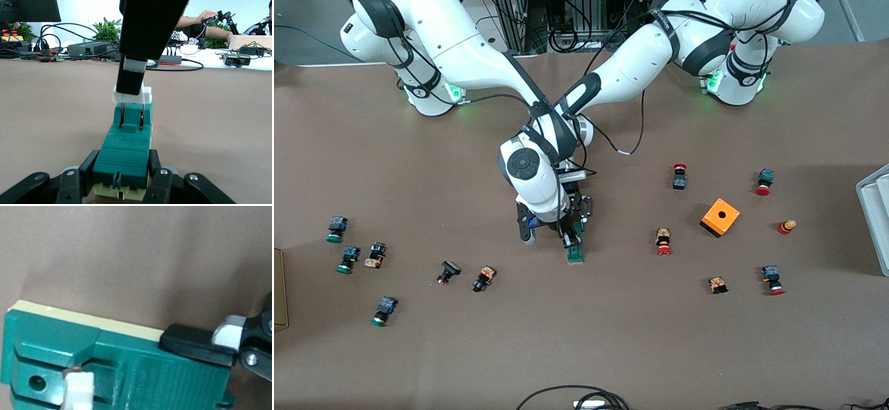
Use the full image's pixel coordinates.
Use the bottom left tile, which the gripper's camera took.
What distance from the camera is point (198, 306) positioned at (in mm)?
212

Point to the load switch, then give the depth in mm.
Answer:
(114, 375), 192 mm

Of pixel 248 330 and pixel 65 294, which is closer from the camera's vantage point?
pixel 248 330

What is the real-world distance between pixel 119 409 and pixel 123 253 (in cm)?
8.2

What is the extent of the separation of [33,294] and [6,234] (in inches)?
1.46

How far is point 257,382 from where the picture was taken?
0.222 meters

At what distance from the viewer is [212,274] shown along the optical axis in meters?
0.206

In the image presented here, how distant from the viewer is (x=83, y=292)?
0.707 feet

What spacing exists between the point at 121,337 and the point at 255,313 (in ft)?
0.235

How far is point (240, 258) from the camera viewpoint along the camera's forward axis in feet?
0.665

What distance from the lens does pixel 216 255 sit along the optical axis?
0.666 feet

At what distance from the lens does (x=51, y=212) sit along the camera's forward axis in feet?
0.666

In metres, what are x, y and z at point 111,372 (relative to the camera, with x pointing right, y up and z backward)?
(-0.013, -0.032, -0.191)

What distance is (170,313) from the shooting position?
0.214 m

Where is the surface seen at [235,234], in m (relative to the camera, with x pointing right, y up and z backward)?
(0.049, 0.037, -0.199)

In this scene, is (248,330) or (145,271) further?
(145,271)

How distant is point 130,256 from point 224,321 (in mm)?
60
